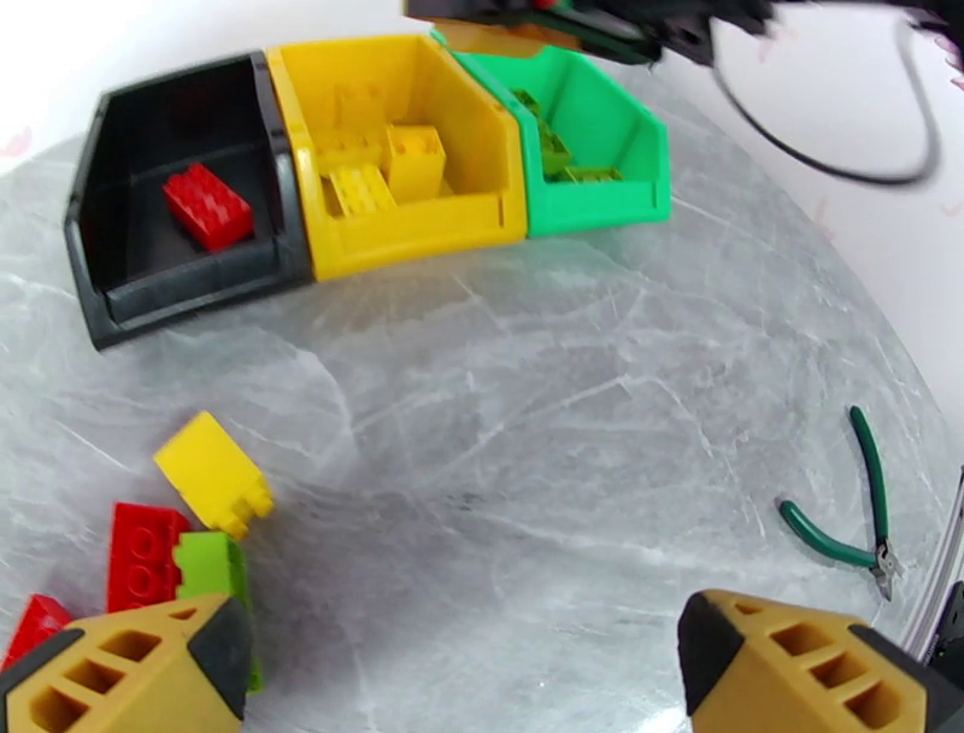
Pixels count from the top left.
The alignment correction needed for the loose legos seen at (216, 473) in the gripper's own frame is 101 mm left and 30 mm down.
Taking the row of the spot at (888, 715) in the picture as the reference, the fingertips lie above it.
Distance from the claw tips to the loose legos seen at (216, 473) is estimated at 135 mm.
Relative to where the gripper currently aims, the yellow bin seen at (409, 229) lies 32 mm left and 37 mm up.
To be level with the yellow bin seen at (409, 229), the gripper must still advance 196 mm.
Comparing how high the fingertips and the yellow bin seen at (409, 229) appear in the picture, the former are lower.
